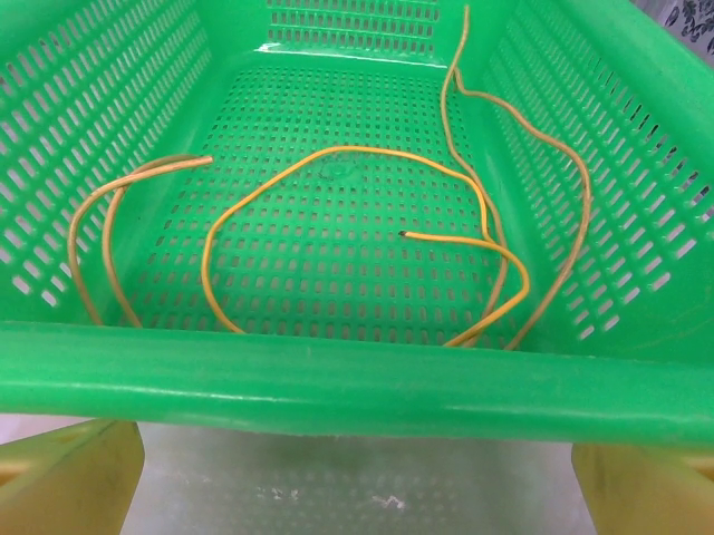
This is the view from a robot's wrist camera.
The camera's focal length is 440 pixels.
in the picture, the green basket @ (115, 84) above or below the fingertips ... above
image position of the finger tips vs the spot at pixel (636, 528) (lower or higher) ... higher
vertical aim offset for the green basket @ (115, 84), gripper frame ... up by 6 cm
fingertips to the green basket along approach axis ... 15 cm
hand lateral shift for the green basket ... left by 11 cm
